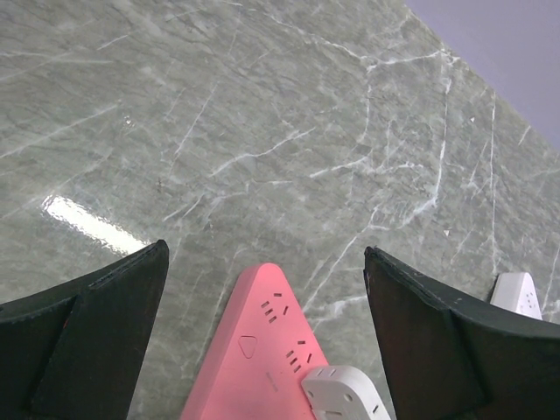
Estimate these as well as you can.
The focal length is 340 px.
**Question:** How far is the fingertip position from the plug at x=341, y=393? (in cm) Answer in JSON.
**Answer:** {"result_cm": 13.2}

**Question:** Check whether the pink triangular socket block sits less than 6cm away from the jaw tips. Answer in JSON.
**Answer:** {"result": false}

